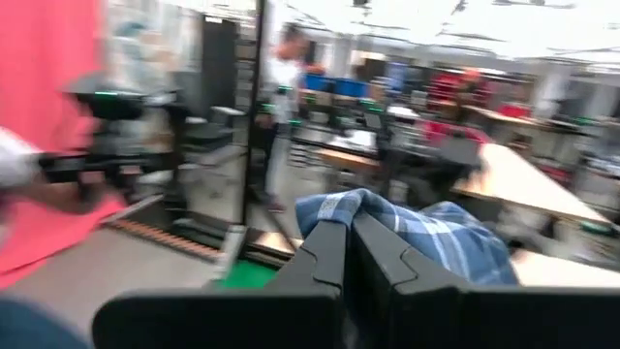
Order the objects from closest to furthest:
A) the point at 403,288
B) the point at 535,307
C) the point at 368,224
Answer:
the point at 535,307, the point at 403,288, the point at 368,224

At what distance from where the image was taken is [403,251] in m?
0.072

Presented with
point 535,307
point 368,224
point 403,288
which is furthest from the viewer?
point 368,224

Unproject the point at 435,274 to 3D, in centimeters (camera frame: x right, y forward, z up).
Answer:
(2.5, 6.2, -2.0)

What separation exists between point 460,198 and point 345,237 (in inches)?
15.13

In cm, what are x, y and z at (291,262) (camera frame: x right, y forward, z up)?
(-0.4, 6.7, -1.8)

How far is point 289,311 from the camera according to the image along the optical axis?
0.114 feet

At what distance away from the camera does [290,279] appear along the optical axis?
0.061 meters

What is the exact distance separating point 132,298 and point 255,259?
84.3cm

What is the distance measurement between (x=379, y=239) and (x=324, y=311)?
0.047 metres

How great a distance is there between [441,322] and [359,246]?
3.9cm

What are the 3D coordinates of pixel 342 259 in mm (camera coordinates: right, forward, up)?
(7, 69, -18)

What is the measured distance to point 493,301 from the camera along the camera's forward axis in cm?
3.5

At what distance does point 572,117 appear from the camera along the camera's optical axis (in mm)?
3707

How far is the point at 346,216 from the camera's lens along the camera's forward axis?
3.71 inches

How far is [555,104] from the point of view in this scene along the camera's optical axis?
3.777 metres

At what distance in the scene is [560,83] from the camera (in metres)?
3.723

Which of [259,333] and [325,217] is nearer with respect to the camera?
[259,333]

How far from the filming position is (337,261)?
6.8 cm

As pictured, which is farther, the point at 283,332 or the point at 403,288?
the point at 403,288

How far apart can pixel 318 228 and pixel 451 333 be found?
0.050 metres

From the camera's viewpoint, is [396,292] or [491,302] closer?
[491,302]
